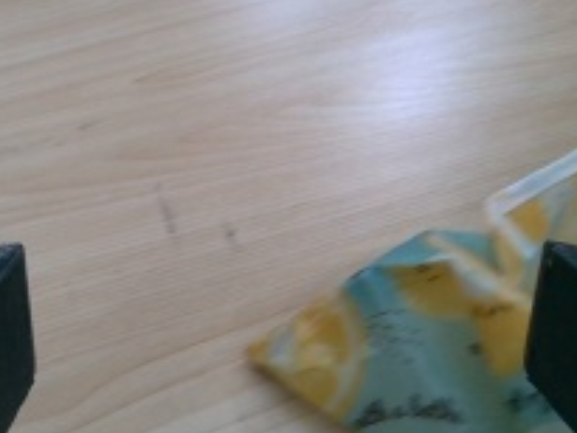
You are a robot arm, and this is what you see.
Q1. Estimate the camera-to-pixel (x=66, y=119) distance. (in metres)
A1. Roughly 0.287 metres.

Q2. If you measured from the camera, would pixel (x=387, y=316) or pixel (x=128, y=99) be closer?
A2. Pixel (x=387, y=316) is in front.

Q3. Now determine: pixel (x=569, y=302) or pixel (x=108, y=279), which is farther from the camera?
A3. It would be pixel (x=108, y=279).

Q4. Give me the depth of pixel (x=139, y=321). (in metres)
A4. 0.206 metres, roughly.

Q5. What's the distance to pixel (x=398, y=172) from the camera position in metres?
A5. Somewhere near 0.261 metres.

